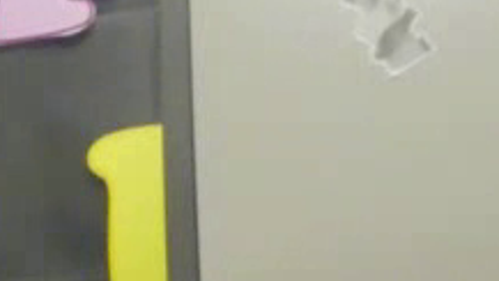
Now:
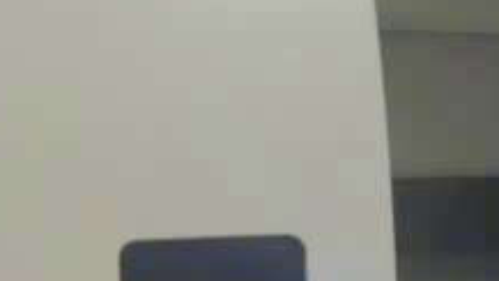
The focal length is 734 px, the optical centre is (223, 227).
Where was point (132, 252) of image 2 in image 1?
out of view
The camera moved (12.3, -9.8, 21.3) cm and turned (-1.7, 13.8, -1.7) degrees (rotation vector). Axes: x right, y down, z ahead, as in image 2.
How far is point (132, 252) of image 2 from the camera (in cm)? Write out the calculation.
In image 1: out of view, so can't triangulate
Depth ≈ 11.9 cm
